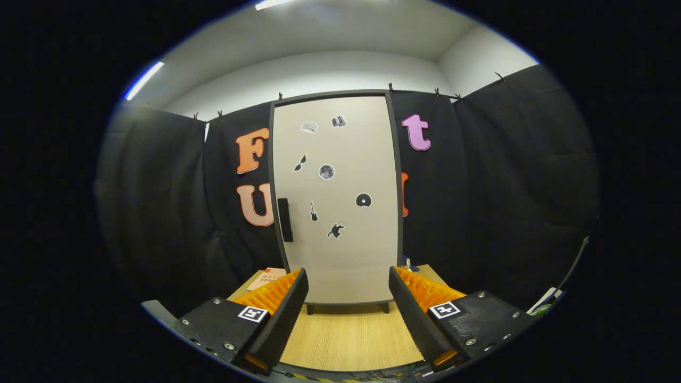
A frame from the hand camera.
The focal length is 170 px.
As for the spot at [489, 224] and the shoe cabinet located at [335, 202], the farther away is the spot at [489, 224].
Seen from the camera, the dark handle located at [285, 219] lies at a depth of forty-three centimetres.
The spot at [342, 121] lies at roughly forty centimetres from the camera.
In the comparison between the spot at [344, 138] and the spot at [417, 85], the closer to the camera is the spot at [344, 138].
Measured in 3D, the distance from the spot at [417, 85] to the shoe cabinet located at [335, 202] is one hundred forty-one centimetres.
From the viewpoint of this photo, the spot at [416, 209] is one hundred two centimetres away.
